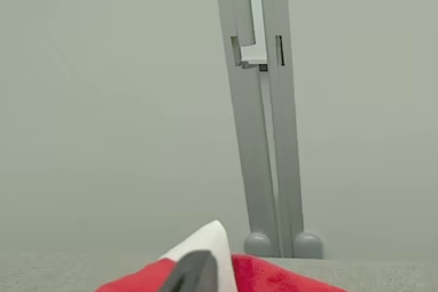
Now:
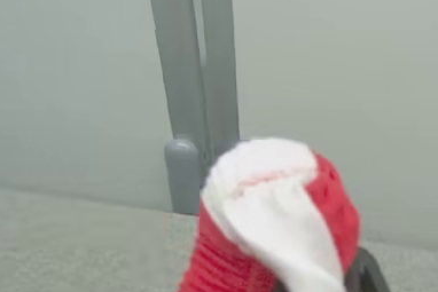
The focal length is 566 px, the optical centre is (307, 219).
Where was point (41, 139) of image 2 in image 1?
[145, 245]
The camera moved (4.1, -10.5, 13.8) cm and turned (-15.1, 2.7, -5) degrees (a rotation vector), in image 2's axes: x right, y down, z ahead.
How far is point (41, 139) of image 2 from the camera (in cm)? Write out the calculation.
In image 1: (145, 245)
Lens distortion: small
With the camera's turn undone = (145, 245) rotated by (15.1, -2.7, 5) degrees = (116, 77)
Disparity in x = 116 - 41 = 75 px
Pixels from centre = 116 - 307 = -191 px
Depth = (focal length · move right - pixels from centre · move ahead) / disparity = (566 · 4.1 - (-191) · 13.8) / 75 = (2320.6 - (-2635.8)) / 75 = 4956.4 / 75 = 66.1 cm
